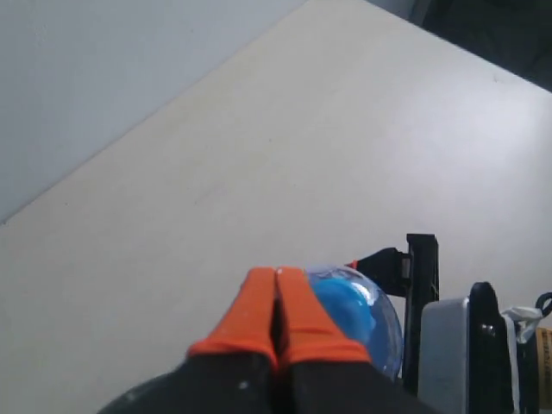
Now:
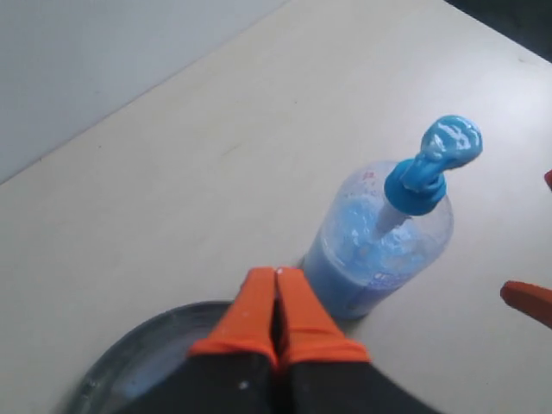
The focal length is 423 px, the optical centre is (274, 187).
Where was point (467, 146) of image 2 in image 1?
moved
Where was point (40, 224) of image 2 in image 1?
out of view
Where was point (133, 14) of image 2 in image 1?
[88, 51]
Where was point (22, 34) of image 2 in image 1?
out of view
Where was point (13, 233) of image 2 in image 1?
out of view
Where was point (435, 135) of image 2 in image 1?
moved
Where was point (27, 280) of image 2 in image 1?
out of view
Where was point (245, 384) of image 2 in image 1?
on the gripper
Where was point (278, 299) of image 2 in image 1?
on the gripper
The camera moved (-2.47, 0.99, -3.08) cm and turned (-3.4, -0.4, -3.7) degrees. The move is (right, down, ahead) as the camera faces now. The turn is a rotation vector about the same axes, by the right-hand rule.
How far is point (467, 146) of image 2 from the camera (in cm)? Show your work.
Same point in image 1: it moved, so can't triangulate
Depth by eye: about 19.0 cm
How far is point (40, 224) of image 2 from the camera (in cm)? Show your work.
Same point in image 1: out of view, so can't triangulate
Depth by eye: about 44.3 cm
